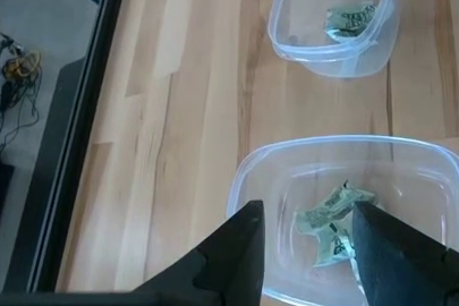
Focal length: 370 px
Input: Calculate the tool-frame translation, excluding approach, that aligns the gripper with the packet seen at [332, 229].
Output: Move the gripper 3 cm right and 7 cm down.
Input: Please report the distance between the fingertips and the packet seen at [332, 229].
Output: Looks like 13 cm.
